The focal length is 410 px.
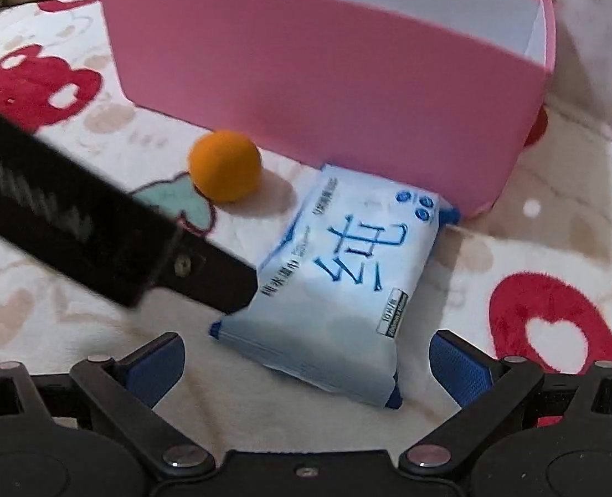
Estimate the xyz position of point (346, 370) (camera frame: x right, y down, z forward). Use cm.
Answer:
(1.6, 4.7, 15.2)

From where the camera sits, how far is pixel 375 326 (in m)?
0.157

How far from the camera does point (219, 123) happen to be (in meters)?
0.259

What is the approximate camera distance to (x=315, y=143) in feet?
0.754

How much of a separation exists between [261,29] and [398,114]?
0.268 ft

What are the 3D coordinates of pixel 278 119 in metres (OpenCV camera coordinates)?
(-0.016, -0.074, 0.231)

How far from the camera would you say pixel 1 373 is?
7.0 cm

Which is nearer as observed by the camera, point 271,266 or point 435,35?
point 435,35

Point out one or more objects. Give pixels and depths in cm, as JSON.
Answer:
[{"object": "bed", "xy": [559, 236], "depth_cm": 21.3}, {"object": "orange ball", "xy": [225, 173], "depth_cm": 20.7}, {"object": "tissue pack", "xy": [342, 281], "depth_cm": 17.7}, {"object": "pink box", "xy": [327, 81], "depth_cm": 19.5}]

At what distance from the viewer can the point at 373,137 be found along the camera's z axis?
207 mm

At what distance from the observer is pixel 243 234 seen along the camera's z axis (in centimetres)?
21.4

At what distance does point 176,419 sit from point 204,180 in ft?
0.402

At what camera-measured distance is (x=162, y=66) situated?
24.1 cm

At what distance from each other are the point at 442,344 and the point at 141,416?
0.277ft

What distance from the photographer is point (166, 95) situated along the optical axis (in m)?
0.262

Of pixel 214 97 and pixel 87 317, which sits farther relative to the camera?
pixel 214 97

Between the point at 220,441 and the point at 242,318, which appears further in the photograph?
the point at 242,318

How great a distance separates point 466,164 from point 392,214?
4.5 centimetres
